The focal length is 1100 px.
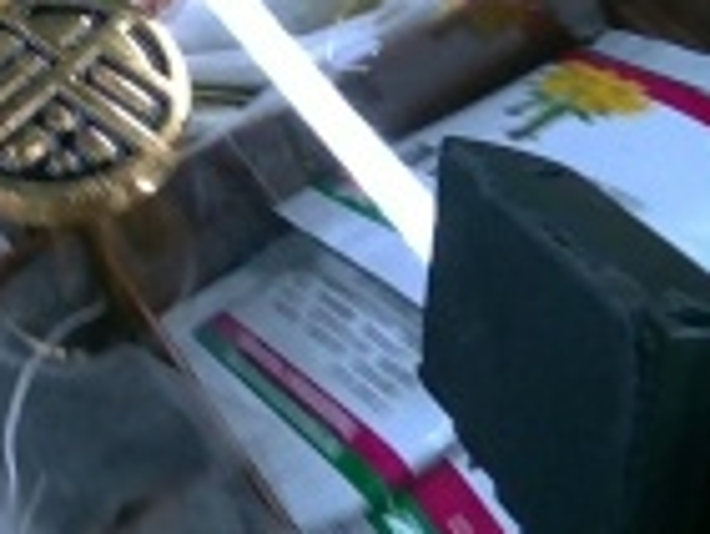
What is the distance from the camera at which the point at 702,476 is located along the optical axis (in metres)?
0.081

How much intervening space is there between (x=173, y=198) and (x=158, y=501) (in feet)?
0.162

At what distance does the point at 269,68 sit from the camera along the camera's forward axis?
0.178 metres

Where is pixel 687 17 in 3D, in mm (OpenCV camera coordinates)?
(58, -46, 214)

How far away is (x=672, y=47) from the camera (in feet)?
0.700

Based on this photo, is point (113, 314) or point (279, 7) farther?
point (279, 7)

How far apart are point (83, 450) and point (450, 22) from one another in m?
0.094

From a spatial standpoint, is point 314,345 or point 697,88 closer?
point 314,345

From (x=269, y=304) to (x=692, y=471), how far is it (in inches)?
4.25

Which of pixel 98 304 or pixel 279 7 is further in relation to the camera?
pixel 279 7

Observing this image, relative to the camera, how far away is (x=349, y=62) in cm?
17.8

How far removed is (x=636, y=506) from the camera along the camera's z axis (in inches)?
3.22

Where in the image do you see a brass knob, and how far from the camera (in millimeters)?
(62, 108), 130 millimeters

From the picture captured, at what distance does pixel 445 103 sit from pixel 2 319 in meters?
0.091

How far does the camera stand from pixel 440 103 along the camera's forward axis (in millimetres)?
201

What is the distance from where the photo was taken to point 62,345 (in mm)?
147

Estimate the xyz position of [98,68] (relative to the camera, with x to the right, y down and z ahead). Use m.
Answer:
(-0.032, -0.025, 0.133)

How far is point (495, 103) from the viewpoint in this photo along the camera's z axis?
0.205 m
